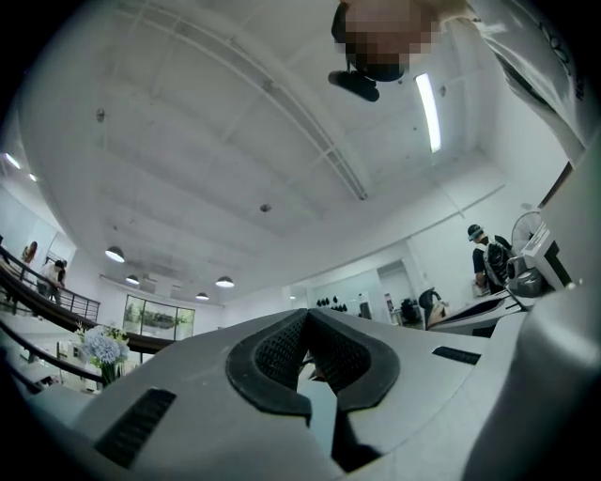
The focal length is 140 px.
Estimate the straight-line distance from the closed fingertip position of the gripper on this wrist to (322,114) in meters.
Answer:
2.282

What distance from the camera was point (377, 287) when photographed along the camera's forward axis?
392.7 cm

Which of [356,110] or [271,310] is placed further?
[271,310]

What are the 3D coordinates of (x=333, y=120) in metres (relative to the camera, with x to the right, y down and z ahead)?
(0.452, -1.717, 1.692)

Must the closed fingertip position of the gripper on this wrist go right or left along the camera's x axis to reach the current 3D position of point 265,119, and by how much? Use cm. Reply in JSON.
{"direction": "left", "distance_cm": 55.7}

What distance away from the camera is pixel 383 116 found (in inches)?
64.09

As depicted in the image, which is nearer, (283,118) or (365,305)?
(283,118)

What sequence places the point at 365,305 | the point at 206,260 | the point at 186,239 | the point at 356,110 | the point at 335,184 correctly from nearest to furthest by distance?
the point at 356,110, the point at 365,305, the point at 335,184, the point at 186,239, the point at 206,260

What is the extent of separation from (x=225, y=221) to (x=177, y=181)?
1.448 metres

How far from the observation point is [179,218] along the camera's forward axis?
2902mm

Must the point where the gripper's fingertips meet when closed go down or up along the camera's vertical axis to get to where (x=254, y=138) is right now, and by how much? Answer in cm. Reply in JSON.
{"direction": "up", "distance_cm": 163.6}

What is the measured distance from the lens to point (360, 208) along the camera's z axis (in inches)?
119.43

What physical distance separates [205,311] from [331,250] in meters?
6.267

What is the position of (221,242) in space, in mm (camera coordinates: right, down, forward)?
(-2455, 131, 3930)

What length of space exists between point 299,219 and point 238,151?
212.2 centimetres

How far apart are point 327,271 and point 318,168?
2194 mm

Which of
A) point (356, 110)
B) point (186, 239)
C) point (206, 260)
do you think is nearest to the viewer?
point (356, 110)

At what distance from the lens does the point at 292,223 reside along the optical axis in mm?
3778

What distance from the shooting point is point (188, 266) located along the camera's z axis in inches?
178.49

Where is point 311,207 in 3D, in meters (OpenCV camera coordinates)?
(0.206, -0.755, 3.353)

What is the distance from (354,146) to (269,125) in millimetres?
1418

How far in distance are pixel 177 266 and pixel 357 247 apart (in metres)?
6.230

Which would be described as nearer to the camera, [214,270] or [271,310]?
[271,310]

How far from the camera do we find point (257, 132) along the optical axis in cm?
184.0

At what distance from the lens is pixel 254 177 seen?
2.498 m

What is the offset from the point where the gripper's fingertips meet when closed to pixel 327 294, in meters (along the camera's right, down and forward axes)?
(0.861, 1.934, 4.682)

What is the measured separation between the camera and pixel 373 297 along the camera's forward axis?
3.910 meters
